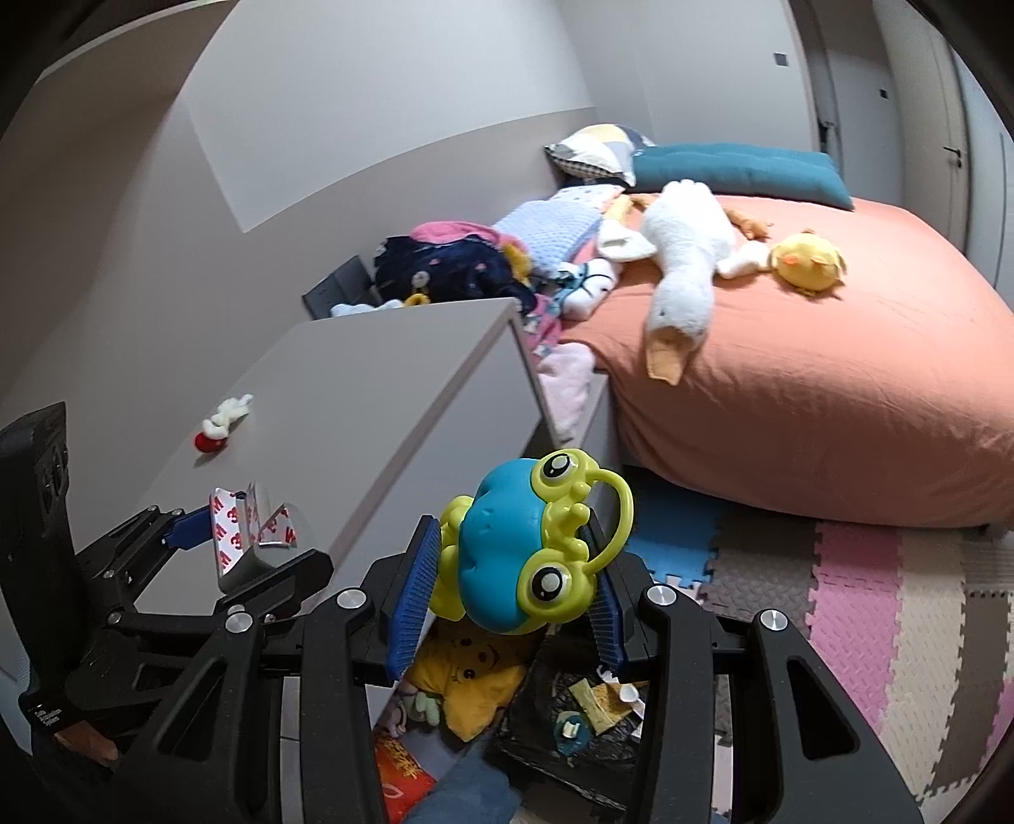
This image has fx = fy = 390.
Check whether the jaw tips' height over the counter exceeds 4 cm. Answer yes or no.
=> Yes
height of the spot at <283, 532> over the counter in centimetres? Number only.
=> 9.1
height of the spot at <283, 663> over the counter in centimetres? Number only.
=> 13.0
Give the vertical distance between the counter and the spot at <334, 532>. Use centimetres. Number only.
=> 0.0
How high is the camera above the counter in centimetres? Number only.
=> 18.9
